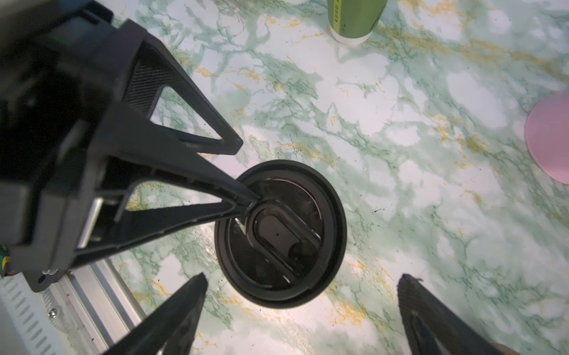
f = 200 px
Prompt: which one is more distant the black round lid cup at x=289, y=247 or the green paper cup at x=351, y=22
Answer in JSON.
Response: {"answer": "green paper cup"}

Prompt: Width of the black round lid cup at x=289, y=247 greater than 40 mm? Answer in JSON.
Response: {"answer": true}

